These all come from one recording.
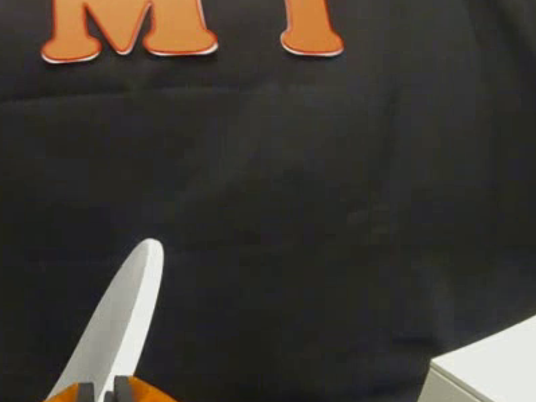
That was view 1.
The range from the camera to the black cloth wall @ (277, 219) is 101.2 cm.
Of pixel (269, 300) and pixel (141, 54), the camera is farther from pixel (269, 300).
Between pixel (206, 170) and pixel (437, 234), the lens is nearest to pixel (206, 170).
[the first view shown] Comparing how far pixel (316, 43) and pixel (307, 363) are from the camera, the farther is pixel (307, 363).
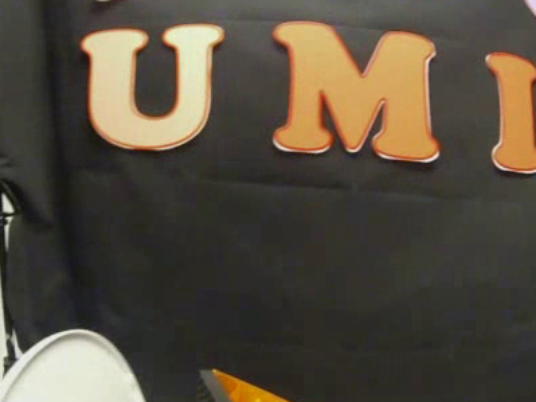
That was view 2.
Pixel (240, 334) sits 98.7 cm from the camera.
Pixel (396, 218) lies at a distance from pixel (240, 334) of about 46.1 cm.
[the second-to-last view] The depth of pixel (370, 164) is 106.3 cm.
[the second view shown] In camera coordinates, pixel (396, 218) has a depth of 96.0 cm.
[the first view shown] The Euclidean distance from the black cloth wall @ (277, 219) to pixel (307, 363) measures 47.6 cm.
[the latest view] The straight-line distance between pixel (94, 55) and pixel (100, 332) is 82.6 cm.
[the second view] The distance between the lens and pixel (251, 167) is 96.3 cm.
